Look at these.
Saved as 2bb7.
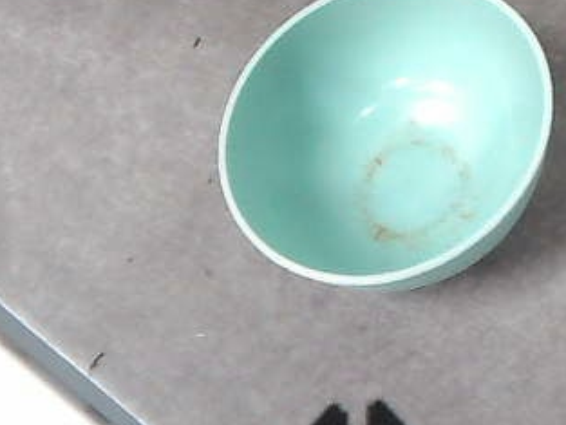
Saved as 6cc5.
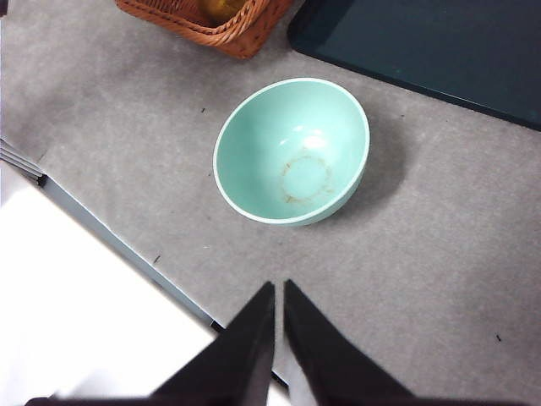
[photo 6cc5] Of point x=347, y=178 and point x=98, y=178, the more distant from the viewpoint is point x=98, y=178.
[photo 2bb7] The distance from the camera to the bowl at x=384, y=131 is 33.0 centimetres.
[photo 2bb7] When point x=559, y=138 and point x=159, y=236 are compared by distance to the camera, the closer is point x=559, y=138.
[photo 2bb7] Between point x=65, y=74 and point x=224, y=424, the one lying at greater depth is point x=65, y=74.
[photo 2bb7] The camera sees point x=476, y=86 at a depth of 30.1 centimetres.
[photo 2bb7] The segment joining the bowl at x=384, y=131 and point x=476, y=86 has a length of 4.5 centimetres.
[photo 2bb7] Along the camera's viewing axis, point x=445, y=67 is 30.7 centimetres out.
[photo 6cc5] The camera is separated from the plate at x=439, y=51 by 32.6 centimetres.
